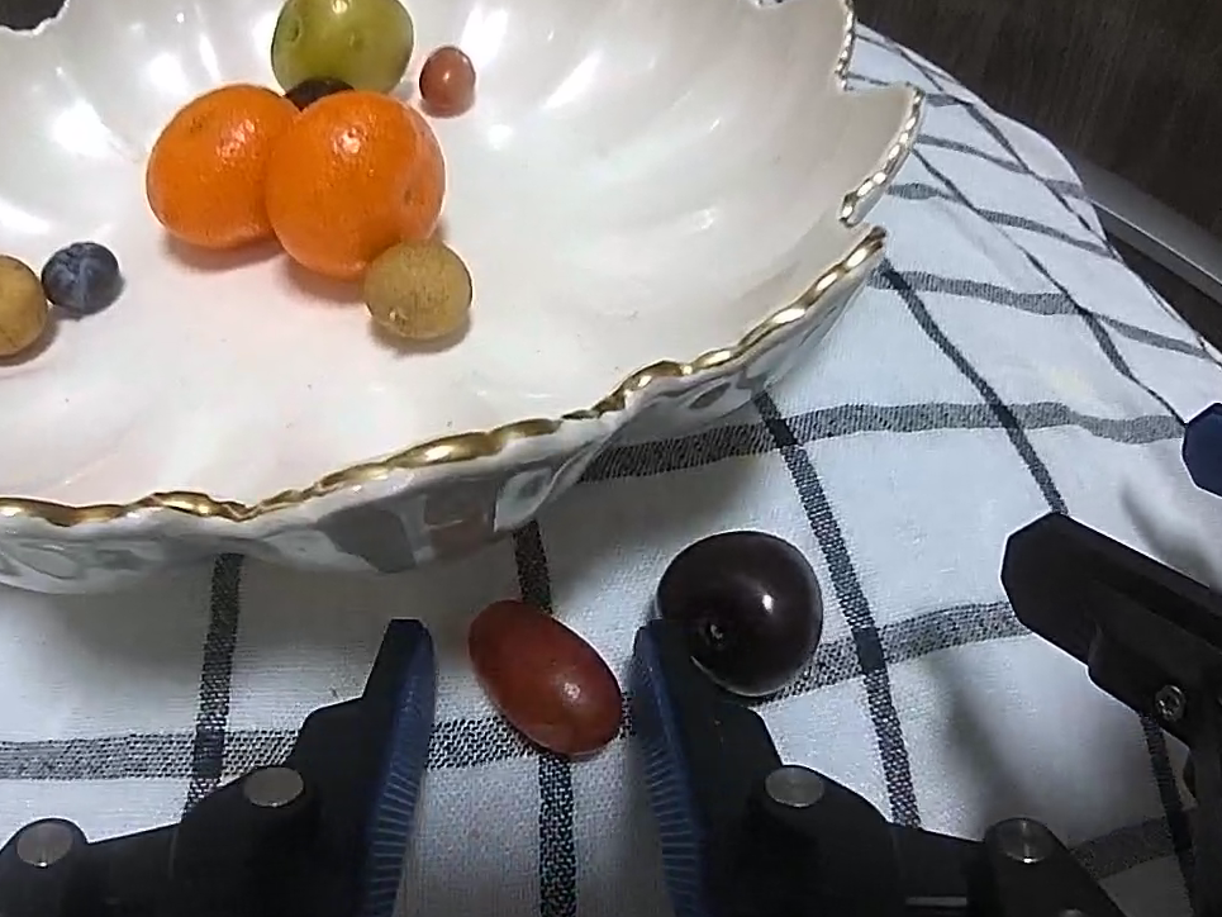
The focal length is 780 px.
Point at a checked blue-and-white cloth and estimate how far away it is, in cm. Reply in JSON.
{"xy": [922, 366], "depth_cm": 17.7}
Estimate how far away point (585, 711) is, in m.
0.114
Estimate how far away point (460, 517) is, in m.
0.087
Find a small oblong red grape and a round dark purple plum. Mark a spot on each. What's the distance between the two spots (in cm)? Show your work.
Small oblong red grape: at (545, 692), depth ≈ 11.6 cm
Round dark purple plum: at (741, 609), depth ≈ 11.7 cm
Offset across the image ≈ 3.3 cm
Depth offset = 11.7 − 11.6 = 0.1 cm
Distance = √(offset across the image² + depth offset²) = √(3.3² + 0.1²) = 3.3 cm
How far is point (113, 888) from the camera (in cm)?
6.5
